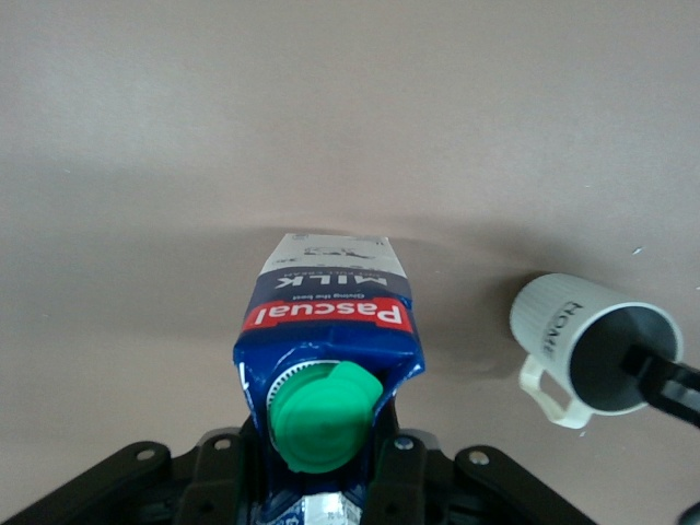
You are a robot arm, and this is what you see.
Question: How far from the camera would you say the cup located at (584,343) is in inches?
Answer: 10.9 in.

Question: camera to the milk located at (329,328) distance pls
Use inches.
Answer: 5.0 in.

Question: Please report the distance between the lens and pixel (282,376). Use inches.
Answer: 4.7 in.

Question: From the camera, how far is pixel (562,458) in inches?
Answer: 16.5 in.

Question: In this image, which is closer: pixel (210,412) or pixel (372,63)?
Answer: Pixel (372,63).

